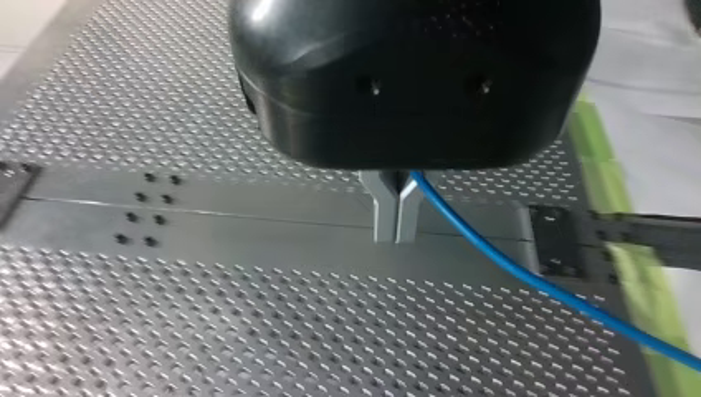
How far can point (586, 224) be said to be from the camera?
1.937 feet

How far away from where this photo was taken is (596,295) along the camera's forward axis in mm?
531

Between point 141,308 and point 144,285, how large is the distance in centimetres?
2.7

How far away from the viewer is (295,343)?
0.473 metres

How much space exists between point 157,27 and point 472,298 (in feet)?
2.084

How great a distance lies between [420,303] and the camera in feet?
1.671

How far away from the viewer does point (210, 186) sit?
0.590 meters

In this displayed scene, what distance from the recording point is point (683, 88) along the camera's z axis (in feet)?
2.618

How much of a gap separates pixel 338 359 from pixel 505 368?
0.157 m

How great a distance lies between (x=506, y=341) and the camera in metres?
0.490

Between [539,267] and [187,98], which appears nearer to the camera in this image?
[539,267]

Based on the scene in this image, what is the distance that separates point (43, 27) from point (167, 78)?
25.2 centimetres

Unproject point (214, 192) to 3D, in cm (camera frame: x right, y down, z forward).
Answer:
(-16.5, -2.5, 58.3)

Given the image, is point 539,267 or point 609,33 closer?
point 539,267

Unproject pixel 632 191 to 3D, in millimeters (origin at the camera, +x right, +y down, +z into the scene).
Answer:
(346, -29, 632)

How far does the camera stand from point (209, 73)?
72.5cm

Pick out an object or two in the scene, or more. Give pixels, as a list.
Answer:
- blue cable (503,262)

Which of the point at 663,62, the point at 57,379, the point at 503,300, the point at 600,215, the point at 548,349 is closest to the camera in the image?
the point at 57,379
